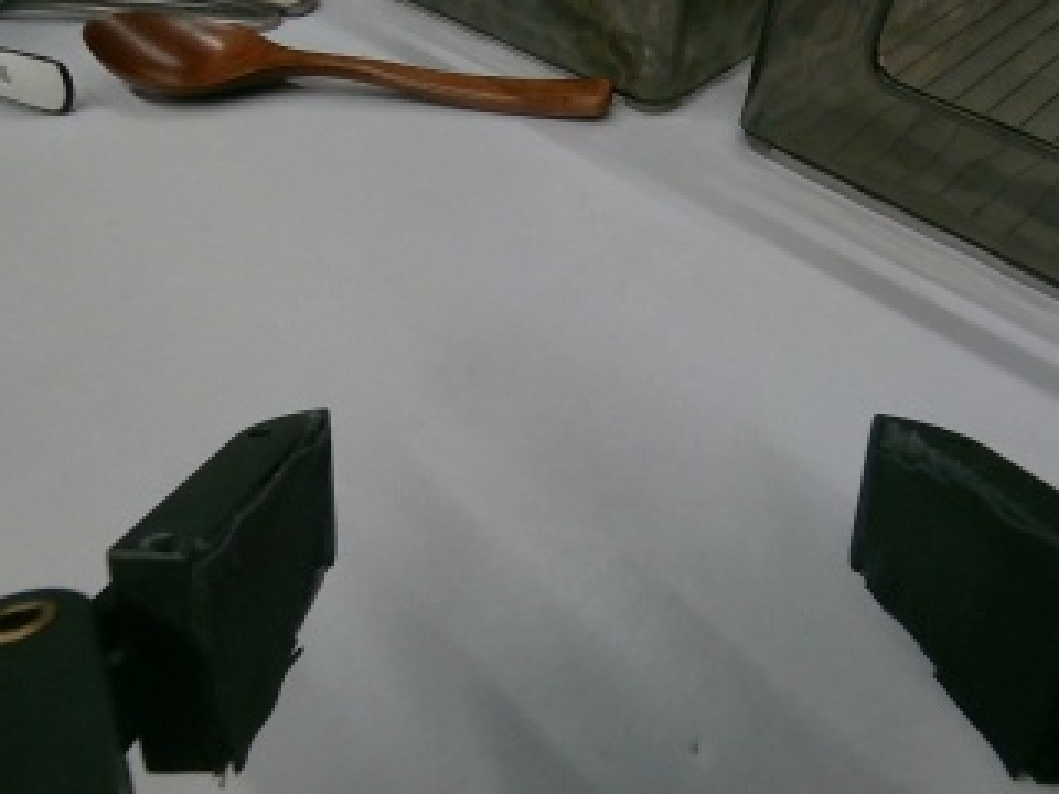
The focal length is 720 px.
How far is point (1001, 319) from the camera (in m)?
0.165
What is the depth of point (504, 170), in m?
0.211
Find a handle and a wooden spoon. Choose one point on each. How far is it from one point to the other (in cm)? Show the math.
Handle: pixel (28, 77), depth ~ 24.6 cm
Wooden spoon: pixel (180, 57), depth ~ 23.7 cm
Gap in the image plane ~ 5.7 cm
Depth gap = 24.6 - 23.7 = 0.9 cm
Straight-line distance = sqrt(gap in the image plane**2 + depth gap**2) = sqrt(5.7**2 + 0.9**2) = 5.8 cm
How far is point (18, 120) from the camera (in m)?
0.246
